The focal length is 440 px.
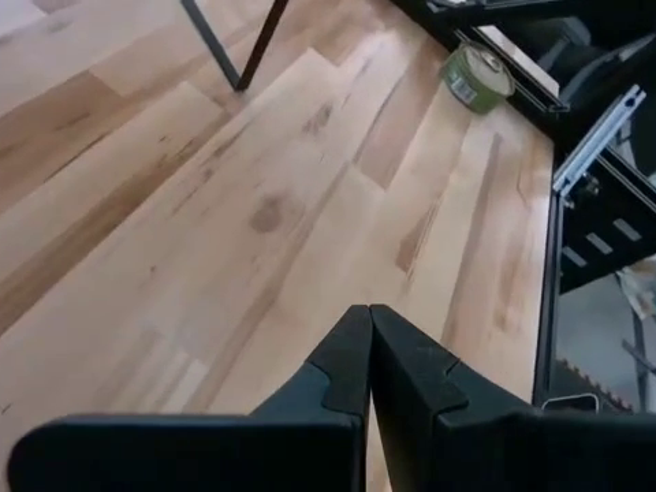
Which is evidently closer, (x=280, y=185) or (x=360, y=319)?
(x=360, y=319)

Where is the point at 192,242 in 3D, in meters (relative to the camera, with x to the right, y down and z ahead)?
(-0.082, -0.002, 0.269)

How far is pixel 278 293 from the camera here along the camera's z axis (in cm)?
28.1

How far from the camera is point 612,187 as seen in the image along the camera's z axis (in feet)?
2.022

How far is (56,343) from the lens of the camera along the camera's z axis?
209 mm

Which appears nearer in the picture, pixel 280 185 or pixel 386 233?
pixel 280 185

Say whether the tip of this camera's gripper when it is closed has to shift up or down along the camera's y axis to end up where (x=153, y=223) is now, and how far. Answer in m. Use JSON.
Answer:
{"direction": "up", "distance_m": 0.033}

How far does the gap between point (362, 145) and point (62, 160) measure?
0.235m

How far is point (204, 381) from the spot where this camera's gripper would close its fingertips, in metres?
0.156

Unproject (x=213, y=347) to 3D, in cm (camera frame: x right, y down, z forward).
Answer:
(-6.3, 5.6, 24.5)

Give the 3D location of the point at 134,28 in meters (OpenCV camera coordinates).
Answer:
(-0.143, -0.162, 0.328)

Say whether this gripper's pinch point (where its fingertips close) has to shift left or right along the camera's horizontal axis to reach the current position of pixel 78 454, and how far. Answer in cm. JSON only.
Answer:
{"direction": "left", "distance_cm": 3.1}

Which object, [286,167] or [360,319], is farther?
[286,167]

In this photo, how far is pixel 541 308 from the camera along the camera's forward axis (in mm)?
412

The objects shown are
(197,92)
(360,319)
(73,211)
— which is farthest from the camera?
(197,92)

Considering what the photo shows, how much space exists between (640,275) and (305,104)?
271.9cm

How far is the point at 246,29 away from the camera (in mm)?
392

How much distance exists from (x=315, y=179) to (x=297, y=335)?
0.423ft

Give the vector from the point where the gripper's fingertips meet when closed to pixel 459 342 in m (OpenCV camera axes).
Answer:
(0.090, 0.054, 0.229)

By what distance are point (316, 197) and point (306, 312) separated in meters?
0.095

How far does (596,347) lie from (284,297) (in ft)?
7.120

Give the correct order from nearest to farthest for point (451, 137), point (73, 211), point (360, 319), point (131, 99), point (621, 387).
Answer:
point (360, 319) < point (73, 211) < point (131, 99) < point (451, 137) < point (621, 387)

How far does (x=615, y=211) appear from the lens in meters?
0.631

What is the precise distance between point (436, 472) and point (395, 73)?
482mm

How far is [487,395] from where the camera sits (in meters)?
0.062

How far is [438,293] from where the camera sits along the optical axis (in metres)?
0.352

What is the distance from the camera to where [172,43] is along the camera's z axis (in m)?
0.341
